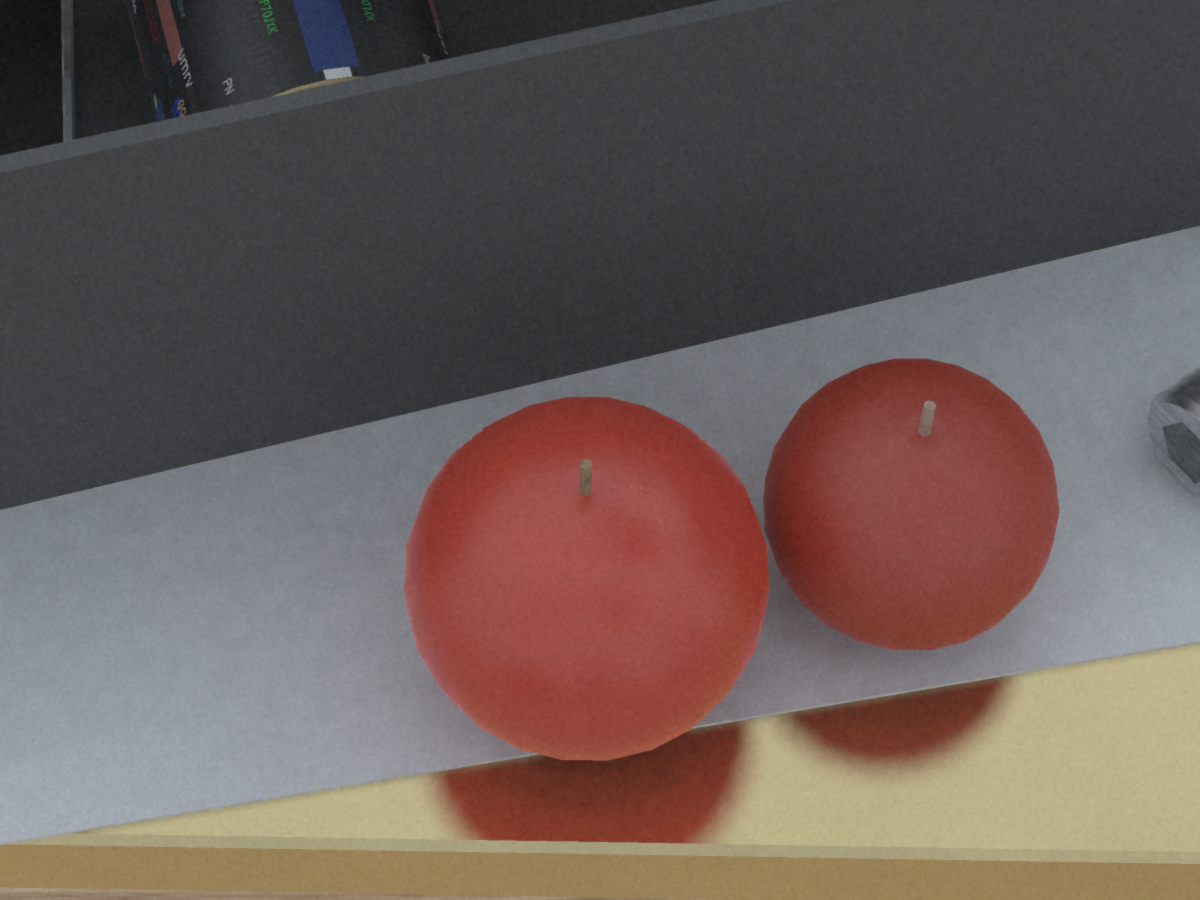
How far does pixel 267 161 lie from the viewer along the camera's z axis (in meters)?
0.53

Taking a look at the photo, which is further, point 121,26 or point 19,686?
point 121,26

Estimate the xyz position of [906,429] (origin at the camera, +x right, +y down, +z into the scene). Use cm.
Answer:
(6.6, -0.4, 54.8)

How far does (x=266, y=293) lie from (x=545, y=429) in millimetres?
75

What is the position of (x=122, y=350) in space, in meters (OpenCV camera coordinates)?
(-0.106, -0.022, 0.569)

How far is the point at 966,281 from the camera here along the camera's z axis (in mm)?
644

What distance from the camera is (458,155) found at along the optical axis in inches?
21.48

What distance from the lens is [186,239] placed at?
543 millimetres

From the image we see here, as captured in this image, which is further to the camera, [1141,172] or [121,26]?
[121,26]

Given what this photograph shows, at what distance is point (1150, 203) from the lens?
25.12 inches

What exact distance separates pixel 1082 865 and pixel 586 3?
0.884ft

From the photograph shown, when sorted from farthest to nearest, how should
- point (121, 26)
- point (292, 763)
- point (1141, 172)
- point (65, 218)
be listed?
1. point (121, 26)
2. point (1141, 172)
3. point (292, 763)
4. point (65, 218)

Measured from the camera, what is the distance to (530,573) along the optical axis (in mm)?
520

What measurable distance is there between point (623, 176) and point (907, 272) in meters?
0.10

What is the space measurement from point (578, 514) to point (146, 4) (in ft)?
0.61

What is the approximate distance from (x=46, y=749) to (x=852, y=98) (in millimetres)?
232

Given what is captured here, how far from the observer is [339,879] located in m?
0.58

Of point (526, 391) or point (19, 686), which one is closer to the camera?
point (19, 686)

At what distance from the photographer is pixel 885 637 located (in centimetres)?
55.9

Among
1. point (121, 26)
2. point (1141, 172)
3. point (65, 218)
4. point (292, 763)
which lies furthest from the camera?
point (121, 26)

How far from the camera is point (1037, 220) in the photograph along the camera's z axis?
63.0cm

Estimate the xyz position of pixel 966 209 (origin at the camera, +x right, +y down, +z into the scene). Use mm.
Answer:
(89, -58, 617)
